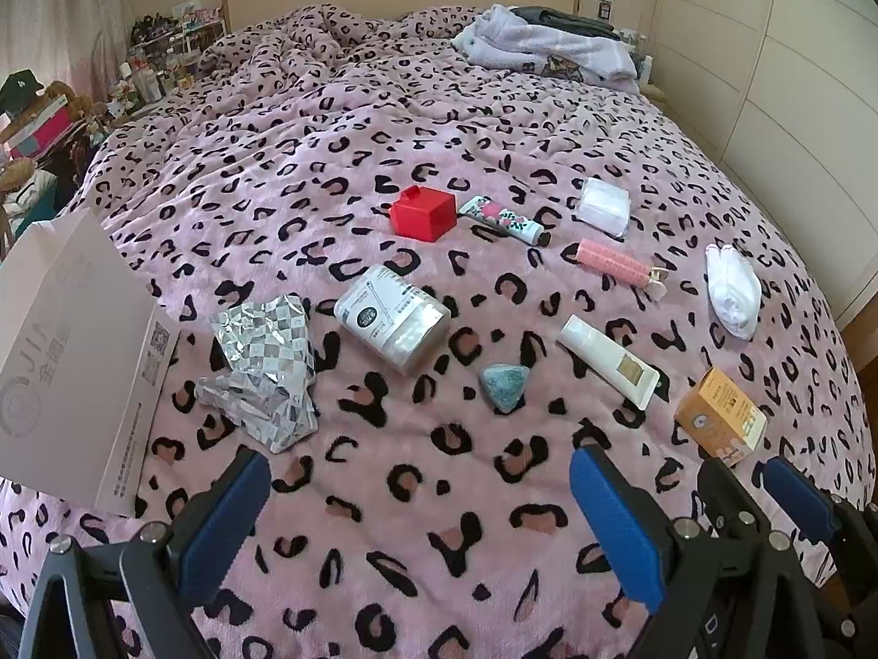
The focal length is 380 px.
(1) In an unaltered print of this photo, which half, left or right, should you tell a friend to check for the cream tube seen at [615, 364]?
Solution: right
(2) Suppose two grippers wait at opposite side edges of the image. Which one, right or left, has the longer reach to the cream tube?
Solution: left
